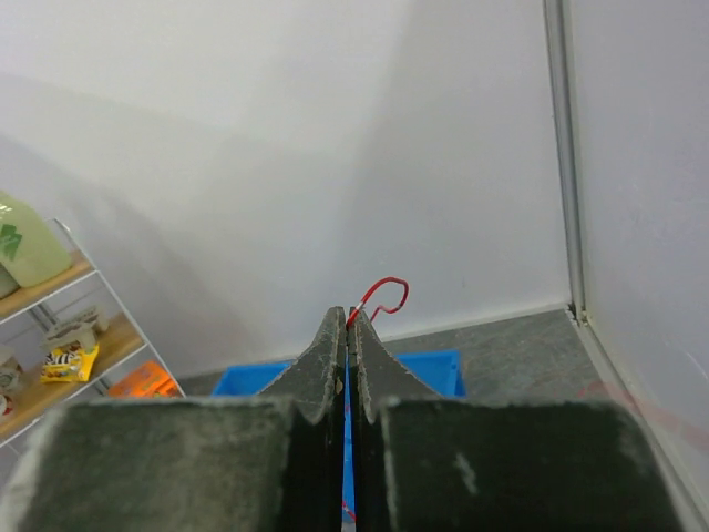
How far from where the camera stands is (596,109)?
597 mm

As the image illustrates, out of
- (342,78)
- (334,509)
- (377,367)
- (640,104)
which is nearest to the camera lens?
(334,509)

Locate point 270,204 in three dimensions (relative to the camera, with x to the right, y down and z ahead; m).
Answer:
(-0.160, -0.121, 0.847)

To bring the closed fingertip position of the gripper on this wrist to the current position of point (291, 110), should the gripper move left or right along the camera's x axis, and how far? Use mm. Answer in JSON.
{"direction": "left", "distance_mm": 103}

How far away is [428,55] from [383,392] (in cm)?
71.5

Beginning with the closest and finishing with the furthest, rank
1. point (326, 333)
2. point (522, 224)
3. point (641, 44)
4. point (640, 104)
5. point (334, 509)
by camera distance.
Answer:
point (334, 509) → point (326, 333) → point (641, 44) → point (640, 104) → point (522, 224)

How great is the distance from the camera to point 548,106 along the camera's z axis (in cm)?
70.6

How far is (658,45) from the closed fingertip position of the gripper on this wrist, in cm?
45.8

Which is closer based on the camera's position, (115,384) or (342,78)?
(342,78)

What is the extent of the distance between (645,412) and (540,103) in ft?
1.667

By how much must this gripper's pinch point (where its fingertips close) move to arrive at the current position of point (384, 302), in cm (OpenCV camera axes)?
(7.2, 5.8, 78.9)

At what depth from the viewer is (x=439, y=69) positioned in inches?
27.36

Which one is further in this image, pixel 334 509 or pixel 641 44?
pixel 641 44

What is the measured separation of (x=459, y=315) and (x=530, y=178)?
32.2 centimetres

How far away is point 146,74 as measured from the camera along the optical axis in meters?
0.747

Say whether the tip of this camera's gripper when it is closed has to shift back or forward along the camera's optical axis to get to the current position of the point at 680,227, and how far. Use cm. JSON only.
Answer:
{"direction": "forward", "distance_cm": 29.1}

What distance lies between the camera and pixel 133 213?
34.95 inches

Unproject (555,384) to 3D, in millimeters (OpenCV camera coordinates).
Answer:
(340, 196, 719)

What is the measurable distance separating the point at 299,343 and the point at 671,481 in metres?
0.719

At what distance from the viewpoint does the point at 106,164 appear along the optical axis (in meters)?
0.838

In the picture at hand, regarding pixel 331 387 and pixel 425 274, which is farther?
pixel 425 274

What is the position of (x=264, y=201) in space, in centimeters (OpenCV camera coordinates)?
(-17.2, -12.8, 84.6)

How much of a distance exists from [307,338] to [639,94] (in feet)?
2.537

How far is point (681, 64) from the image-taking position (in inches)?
15.07

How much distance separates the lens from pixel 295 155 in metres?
0.793

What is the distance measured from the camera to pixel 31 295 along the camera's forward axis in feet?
2.156

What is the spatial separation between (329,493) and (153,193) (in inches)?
35.66
